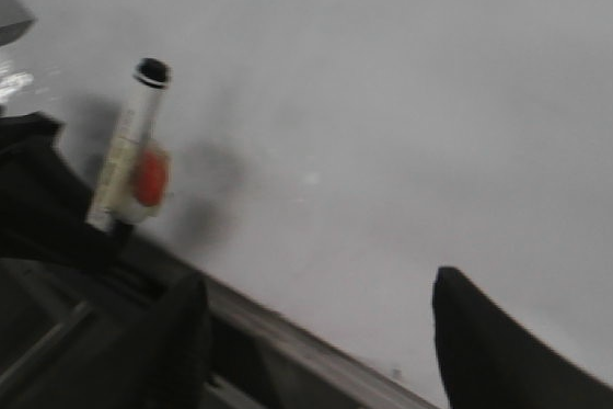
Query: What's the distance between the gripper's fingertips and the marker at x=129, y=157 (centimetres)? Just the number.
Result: 18.1
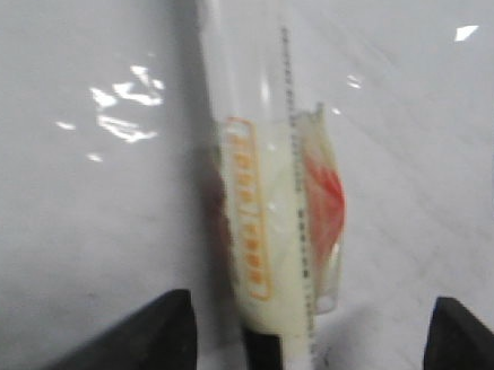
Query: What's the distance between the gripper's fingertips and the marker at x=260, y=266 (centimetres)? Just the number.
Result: 2.5
